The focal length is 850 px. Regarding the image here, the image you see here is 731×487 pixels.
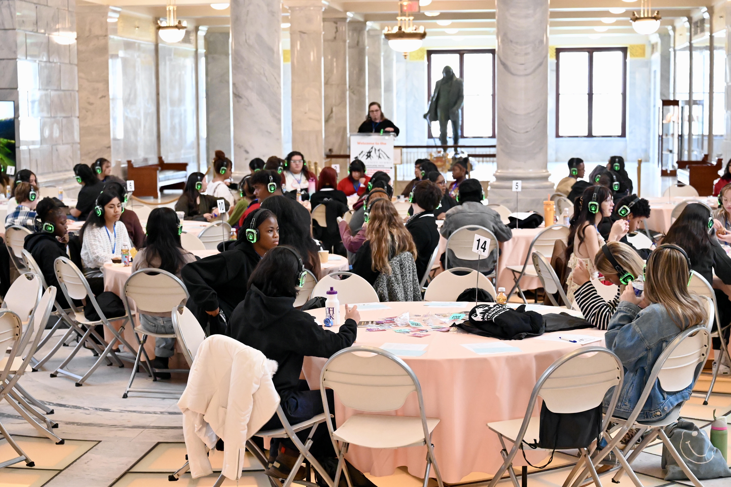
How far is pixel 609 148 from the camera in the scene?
29.8 metres

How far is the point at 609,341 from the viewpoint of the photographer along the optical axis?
12.3ft

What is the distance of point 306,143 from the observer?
17.0 metres

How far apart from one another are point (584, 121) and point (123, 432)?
27416 millimetres

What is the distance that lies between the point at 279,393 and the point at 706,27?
19042 millimetres

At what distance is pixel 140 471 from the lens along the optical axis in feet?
14.2

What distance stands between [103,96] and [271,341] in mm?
16009

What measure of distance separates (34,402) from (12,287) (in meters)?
0.71

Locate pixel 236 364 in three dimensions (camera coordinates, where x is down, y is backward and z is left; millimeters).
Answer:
(481, -3381, 514)

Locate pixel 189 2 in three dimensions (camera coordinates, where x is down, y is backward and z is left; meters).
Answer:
(-5.22, -18.31, 3.80)

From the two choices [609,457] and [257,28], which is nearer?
[609,457]

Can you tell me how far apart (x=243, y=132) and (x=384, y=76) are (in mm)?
14677

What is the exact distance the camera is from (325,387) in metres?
3.63

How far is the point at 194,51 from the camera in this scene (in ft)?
76.9

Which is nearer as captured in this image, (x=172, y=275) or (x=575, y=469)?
(x=575, y=469)

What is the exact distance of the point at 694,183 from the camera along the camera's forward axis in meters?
16.6

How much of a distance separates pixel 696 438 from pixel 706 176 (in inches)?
541

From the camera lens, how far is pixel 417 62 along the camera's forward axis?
29344 mm

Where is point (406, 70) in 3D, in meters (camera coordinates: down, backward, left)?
(-5.98, -29.30, -1.40)

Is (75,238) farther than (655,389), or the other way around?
(75,238)

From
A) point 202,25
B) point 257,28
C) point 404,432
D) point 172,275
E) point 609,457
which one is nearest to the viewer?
point 404,432

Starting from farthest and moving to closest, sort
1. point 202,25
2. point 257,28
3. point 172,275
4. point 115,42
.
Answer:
point 202,25
point 115,42
point 257,28
point 172,275

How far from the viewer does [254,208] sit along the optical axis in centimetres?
737
